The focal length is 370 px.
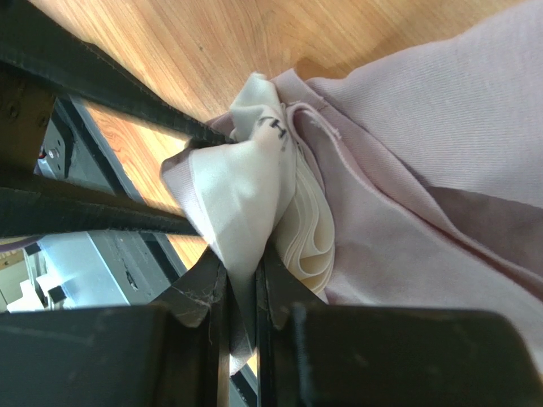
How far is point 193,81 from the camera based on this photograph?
164 millimetres

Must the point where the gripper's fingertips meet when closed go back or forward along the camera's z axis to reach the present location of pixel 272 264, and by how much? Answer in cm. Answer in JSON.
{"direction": "back", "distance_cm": 4.1}

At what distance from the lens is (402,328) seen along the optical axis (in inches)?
1.34

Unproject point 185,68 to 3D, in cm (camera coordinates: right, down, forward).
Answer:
(-4.0, -6.2, 16.5)

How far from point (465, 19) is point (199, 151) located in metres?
0.07

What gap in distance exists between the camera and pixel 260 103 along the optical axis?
0.12m

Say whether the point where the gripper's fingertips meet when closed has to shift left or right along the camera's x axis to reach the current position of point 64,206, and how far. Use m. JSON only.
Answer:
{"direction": "left", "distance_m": 0.044}

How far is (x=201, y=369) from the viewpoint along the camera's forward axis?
0.178ft

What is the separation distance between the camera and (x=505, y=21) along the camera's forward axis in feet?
0.26

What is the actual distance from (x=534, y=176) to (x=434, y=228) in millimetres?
29

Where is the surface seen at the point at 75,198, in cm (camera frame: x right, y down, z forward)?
(-5.3, -0.1, 9.6)

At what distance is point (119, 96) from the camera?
9.3 cm

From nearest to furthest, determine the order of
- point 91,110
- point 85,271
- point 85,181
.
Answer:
point 91,110 → point 85,181 → point 85,271

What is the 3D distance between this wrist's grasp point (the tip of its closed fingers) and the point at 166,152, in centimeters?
9.0

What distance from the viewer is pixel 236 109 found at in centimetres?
12.1

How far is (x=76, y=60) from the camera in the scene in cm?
8.5

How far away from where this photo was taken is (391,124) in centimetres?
10.5

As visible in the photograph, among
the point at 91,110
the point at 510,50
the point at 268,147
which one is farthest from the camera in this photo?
the point at 91,110

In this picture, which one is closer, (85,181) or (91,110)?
(91,110)

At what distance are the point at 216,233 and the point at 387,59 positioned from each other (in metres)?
0.07

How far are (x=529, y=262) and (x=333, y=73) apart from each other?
0.07m

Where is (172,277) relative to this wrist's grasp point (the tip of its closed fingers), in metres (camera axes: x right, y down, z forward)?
(-0.067, 0.041, 0.131)

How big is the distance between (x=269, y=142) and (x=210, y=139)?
0.02 metres

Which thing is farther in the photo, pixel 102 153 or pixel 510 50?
pixel 102 153

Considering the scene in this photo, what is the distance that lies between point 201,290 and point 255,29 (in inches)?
3.67

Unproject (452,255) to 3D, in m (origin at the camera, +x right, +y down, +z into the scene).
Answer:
(0.051, 0.015, 0.106)

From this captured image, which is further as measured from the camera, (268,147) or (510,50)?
(268,147)
